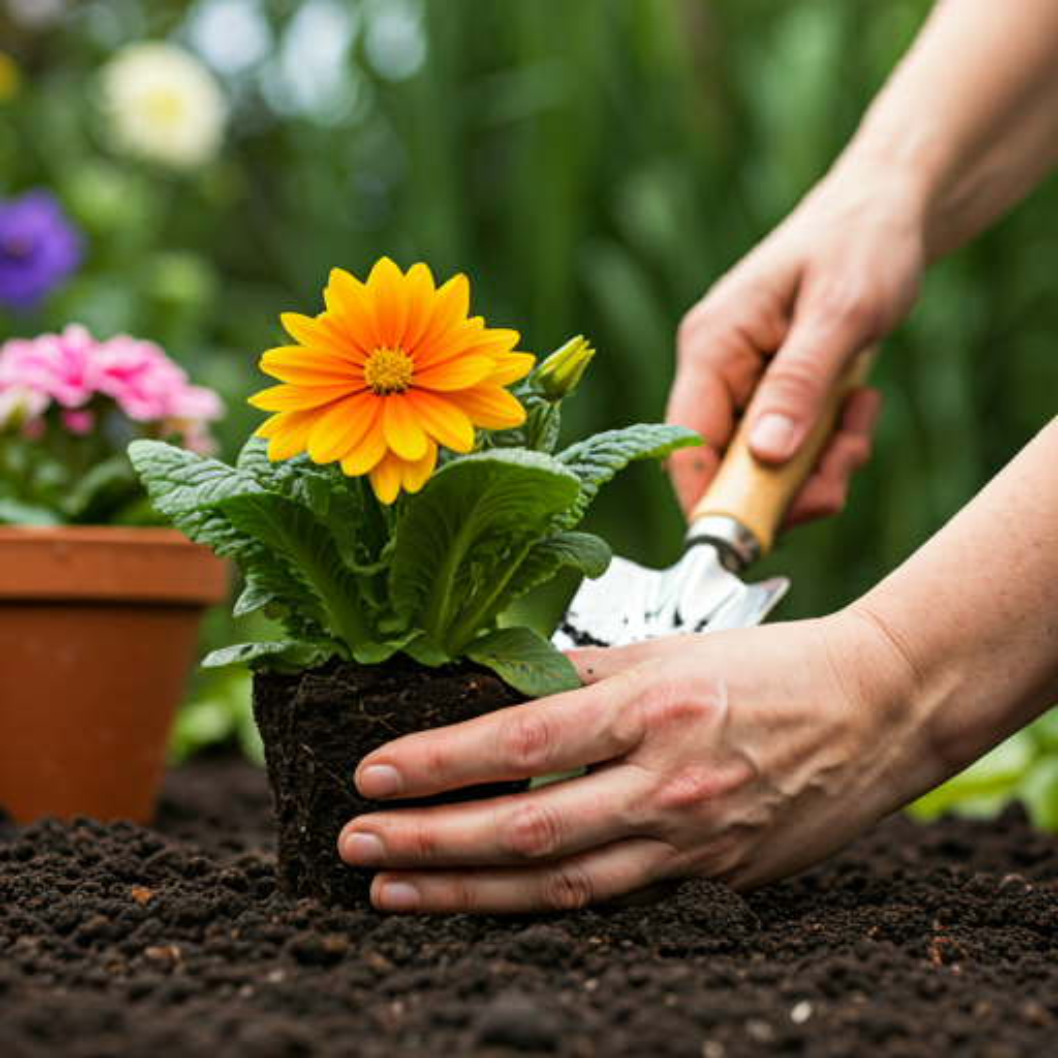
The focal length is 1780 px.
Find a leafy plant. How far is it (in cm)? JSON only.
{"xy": [410, 542], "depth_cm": 51.9}
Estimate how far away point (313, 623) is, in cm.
55.7
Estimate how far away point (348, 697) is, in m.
0.527
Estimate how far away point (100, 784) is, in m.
0.733
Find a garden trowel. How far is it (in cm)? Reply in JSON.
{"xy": [707, 552], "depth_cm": 65.3}
